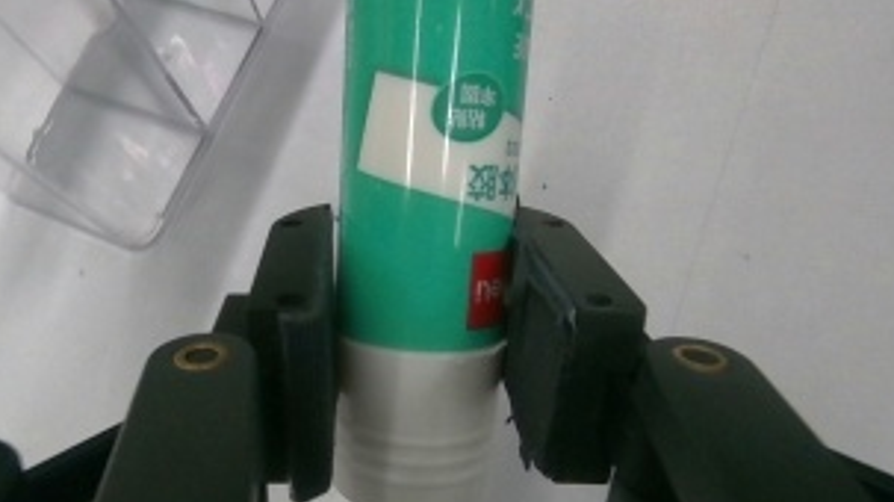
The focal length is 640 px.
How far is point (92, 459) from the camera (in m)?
0.07
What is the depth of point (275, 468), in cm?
8.6
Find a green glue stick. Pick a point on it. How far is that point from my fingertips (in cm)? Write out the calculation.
Where the fingertips would meet: at (400, 294), depth ≈ 10.8 cm
Green glue stick: at (438, 19), depth ≈ 8.4 cm
Forward = object depth - fingertip depth = 8.4 - 10.8 = -2.4 cm
Right of the fingertips ≈ 0.4 cm
Down from the fingertips ≈ -3.5 cm
Straight-line distance = sqrt(forward^2 + right^2 + down^2) = sqrt((-2.4)^2 + 0.4^2 + (-3.5)^2) = 4.3 cm
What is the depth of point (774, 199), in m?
0.17
